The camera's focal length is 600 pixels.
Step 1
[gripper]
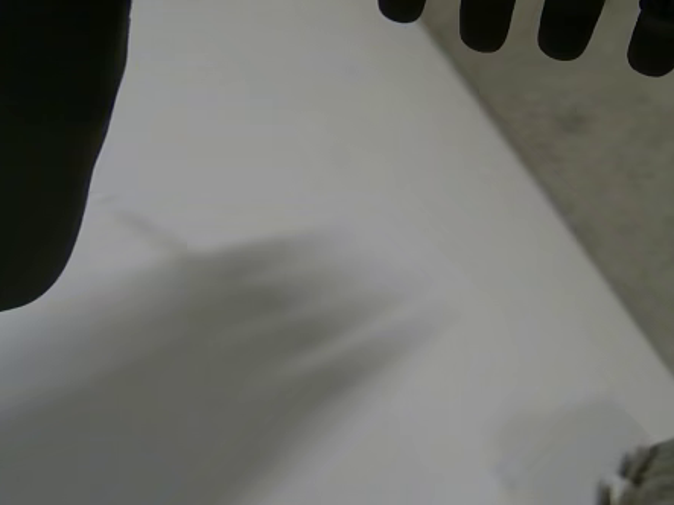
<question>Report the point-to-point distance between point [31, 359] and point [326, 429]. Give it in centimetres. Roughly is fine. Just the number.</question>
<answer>12</answer>
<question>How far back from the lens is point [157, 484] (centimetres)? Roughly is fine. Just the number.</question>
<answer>20</answer>
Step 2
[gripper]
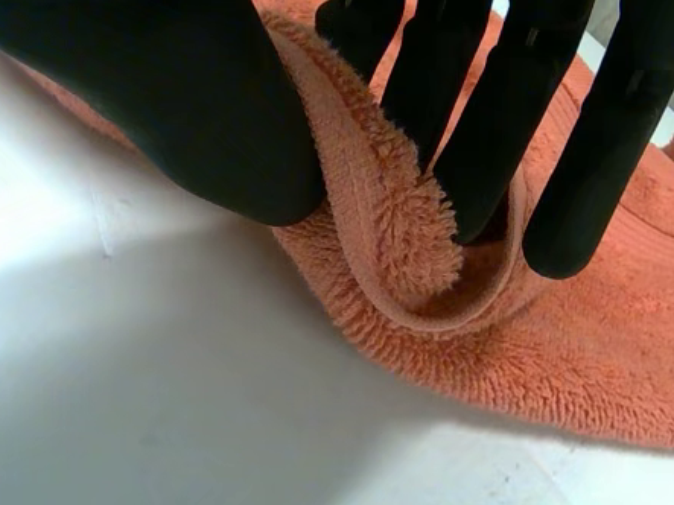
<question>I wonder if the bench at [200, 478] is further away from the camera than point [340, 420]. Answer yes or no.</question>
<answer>No</answer>
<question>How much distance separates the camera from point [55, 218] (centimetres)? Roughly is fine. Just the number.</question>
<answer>15</answer>
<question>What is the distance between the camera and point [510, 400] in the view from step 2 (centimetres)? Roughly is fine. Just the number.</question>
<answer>17</answer>
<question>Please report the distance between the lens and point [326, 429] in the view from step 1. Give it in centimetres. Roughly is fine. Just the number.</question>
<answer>26</answer>
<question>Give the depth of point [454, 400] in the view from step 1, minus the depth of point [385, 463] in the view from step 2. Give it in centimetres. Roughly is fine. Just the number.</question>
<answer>18</answer>
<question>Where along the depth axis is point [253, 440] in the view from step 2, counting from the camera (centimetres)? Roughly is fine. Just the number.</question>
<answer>14</answer>
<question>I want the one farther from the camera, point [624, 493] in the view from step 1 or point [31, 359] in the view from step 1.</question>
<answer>point [624, 493] in the view from step 1</answer>
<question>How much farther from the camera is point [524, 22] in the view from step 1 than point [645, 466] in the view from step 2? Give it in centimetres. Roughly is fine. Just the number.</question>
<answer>46</answer>
